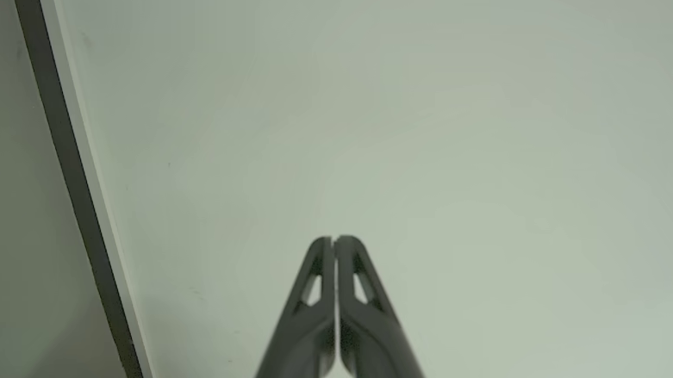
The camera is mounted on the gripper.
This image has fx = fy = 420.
By my estimate, the point at (x=255, y=341) is 36.1 in from the camera.
The direct distance between the point at (x=60, y=238) and the point at (x=255, y=341) works out to 17.6 in.
The point at (x=473, y=43) and the point at (x=51, y=306) are 33.0 in apart.
The camera sees the point at (x=473, y=43) at a depth of 25.9 in.
The point at (x=60, y=238) lies at roughly 29.2 in from the camera.
The real-world distance between the point at (x=121, y=159) and the point at (x=330, y=40) is approximately 16.5 in.
Relative to the camera, the point at (x=121, y=159) sits at a depth of 29.1 in.
